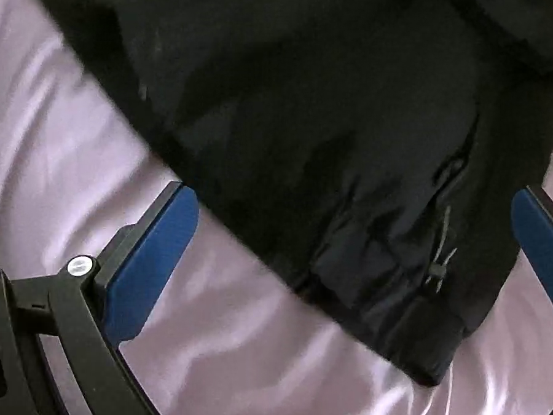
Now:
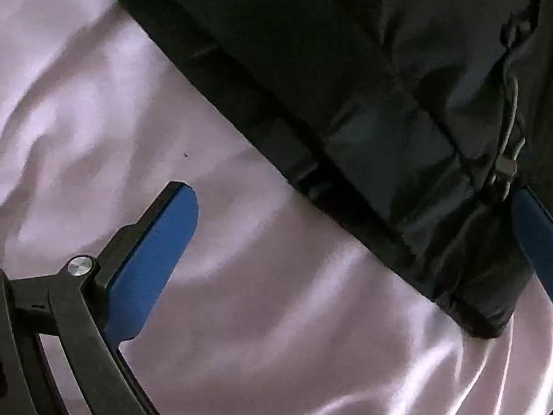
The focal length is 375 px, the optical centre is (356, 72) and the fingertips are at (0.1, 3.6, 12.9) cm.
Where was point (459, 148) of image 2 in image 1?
[400, 262]
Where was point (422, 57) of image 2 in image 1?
[372, 208]
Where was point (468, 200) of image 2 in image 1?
[409, 294]
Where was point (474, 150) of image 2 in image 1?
[411, 263]
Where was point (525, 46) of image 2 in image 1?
[457, 179]
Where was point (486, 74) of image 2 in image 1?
[423, 208]
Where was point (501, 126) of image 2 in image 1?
[433, 245]
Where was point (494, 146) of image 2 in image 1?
[427, 259]
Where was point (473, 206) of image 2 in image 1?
[413, 298]
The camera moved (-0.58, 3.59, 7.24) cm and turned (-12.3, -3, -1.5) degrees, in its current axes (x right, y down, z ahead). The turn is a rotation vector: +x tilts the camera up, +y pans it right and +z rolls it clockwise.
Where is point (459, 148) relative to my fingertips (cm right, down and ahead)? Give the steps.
In image 1: (400, 262)
Lens distortion: noticeable, but triangulation still works here
Without the rotation = (400, 262) rotated by (12.3, 3, 1.5) degrees = (412, 172)
Disparity in x = 412 - 459 = -47 px
Pixels from centre = 412 - 356 = 56 px
Depth = (focal length * move right - pixels from centre * move ahead) / disparity = (375 * (-0.58) - 56 * 7.24) / (-47) = (-217.5 - 405.44) / (-47) = -622.94 / (-47) = 13.3 cm
Right of the camera ~ 3.8 cm
Down from the camera ~ 2.8 cm
From the fingertips = (right, down, depth) - fingertips = (3.8, 2.8, 13.3) - (0.1, 3.6, 12.9) = (3.7, -0.8, 0.4) cm
Between the fingers? maybe
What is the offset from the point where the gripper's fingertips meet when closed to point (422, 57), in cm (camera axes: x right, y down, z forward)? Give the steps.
In image 1: (372, 208)
Lens distortion: too large to triangulate
Depth ~ 13.5 cm
Right of the camera = (x - centre x) * depth / focal length = (422 - 356) * 13.5 / 375 = 2.4 cm
Down from the camera = (y - centre y) * depth / focal length = (57 - 72) * 13.5 / 375 = -0.5 cm
From the fingertips = (right, down, depth) - fingertips = (2.4, -0.5, 13.5) - (0.1, 3.6, 12.9) = (2.3, -4.1, 0.6) cm
Between the fingers? no
